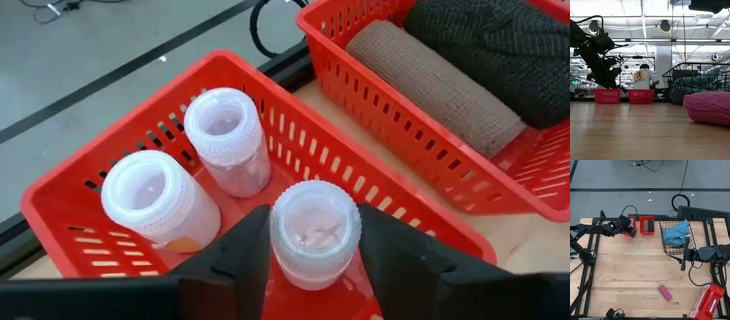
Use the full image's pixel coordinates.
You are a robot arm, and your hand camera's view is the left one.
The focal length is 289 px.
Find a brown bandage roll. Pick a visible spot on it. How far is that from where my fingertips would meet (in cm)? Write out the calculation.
Where the fingertips would meet: pixel (313, 213), depth ≈ 11.0 cm
Brown bandage roll: pixel (427, 84), depth ≈ 16.2 cm
Ahead = object depth - fingertip depth = 16.2 - 11.0 = 5.2 cm
Right of the fingertips ≈ 6.9 cm
Down from the fingertips ≈ -6.3 cm
Total distance = √(ahead² + right² + down²) = √(5.2² + 6.9² + (-6.3)²) = 10.7 cm
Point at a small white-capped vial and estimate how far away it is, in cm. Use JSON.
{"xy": [313, 233], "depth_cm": 9.6}
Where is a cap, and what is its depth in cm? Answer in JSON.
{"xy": [278, 244], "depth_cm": 9.6}
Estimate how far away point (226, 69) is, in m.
0.148
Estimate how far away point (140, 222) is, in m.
0.109
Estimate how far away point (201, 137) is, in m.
0.118
